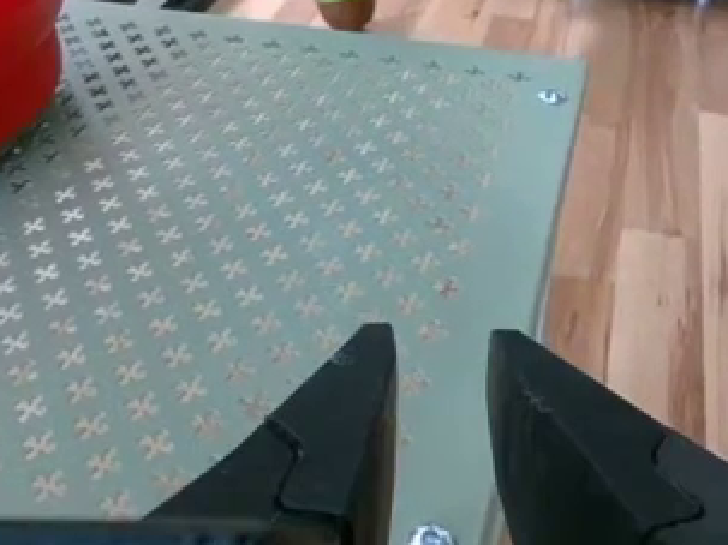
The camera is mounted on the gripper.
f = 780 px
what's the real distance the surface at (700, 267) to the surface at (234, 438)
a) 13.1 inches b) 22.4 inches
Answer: a
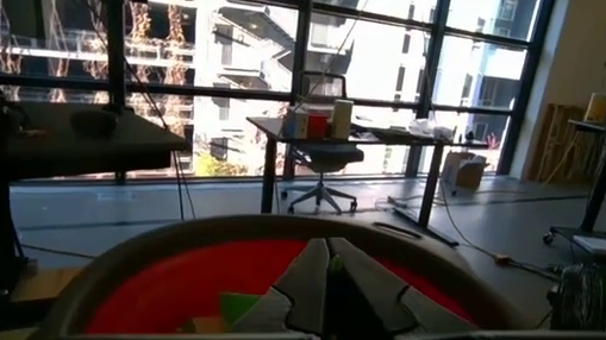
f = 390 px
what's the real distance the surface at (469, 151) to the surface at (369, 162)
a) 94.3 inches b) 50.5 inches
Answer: b
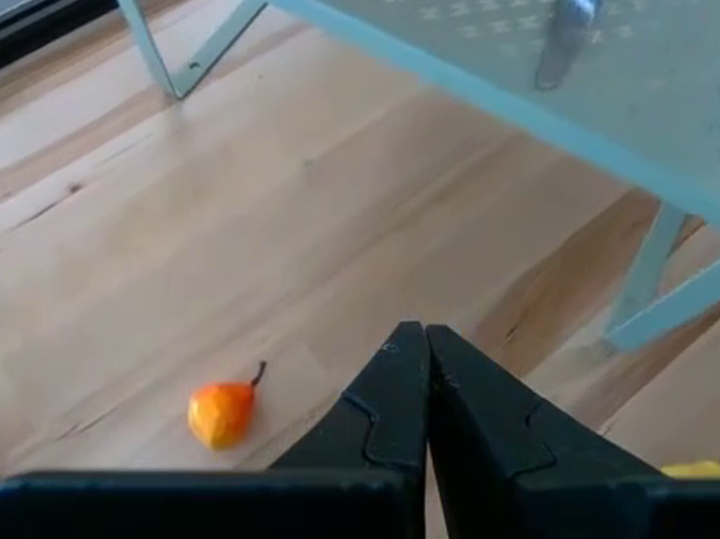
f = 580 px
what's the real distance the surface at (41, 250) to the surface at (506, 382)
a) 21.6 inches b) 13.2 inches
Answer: b
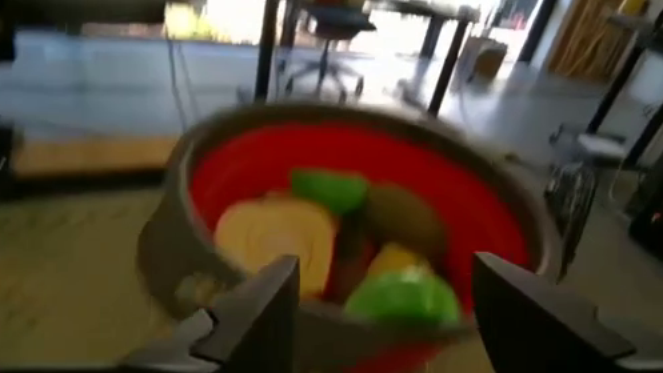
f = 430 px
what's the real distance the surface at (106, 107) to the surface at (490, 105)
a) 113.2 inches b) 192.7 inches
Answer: a
